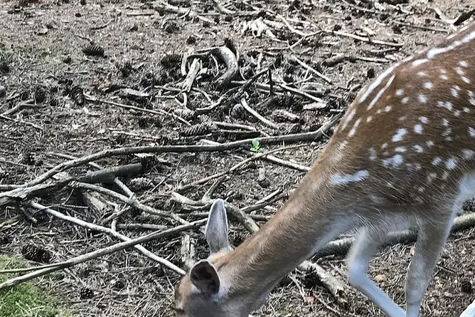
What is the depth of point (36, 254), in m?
4.33
